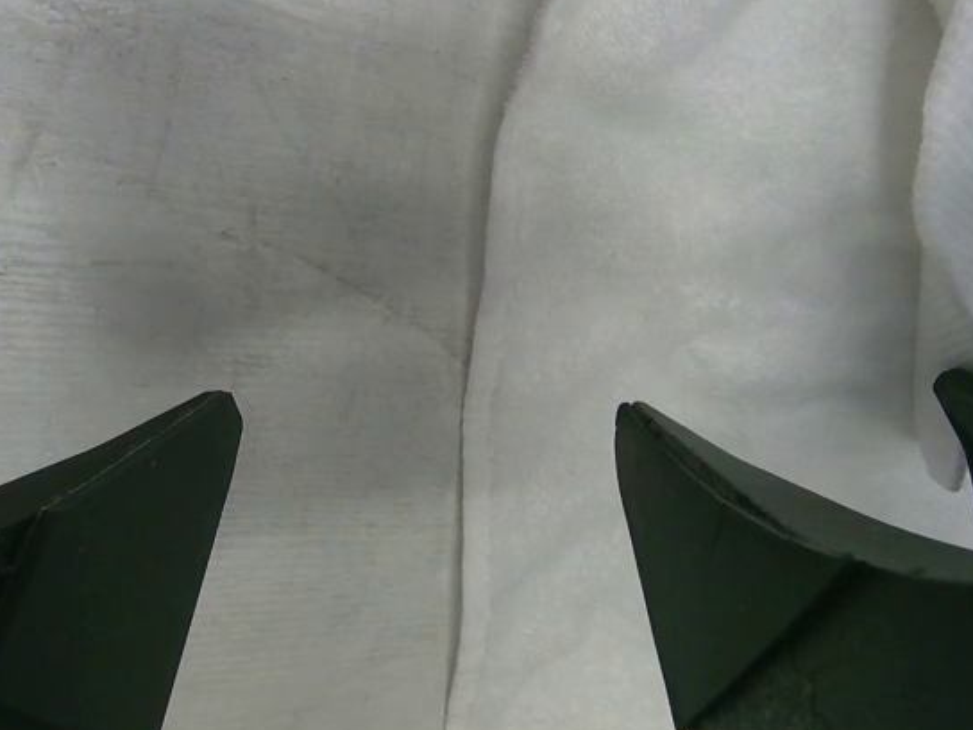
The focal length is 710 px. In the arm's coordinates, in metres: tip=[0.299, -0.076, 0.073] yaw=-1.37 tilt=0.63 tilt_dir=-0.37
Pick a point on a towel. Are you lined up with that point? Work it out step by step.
Towel: at (759, 204)
Spot straight below the gripper: (357, 322)
Error right in the picture: about 0.134 m
Error up in the picture: about 0.027 m
Picture right, in the arm's axes = (cos(yaw), sin(yaw)) = (cos(-1.37), sin(-1.37)) = (0.199, -0.980)
Picture up, in the arm's axes = (-sin(yaw), cos(yaw)) = (0.980, 0.199)
Move = error right * picture right + error up * picture up = 0.134 * (0.199, -0.980) + 0.027 * (0.980, 0.199) = (0.053, -0.126) m
New position = tip + move = (0.299, -0.076) + (0.053, -0.126) = (0.352, -0.202) m
Length of the move = sqrt(0.053^2 + (-0.126)^2) = 0.137 m
Lined up (within 0.02 m)? 0.137 >= 0.02, so no
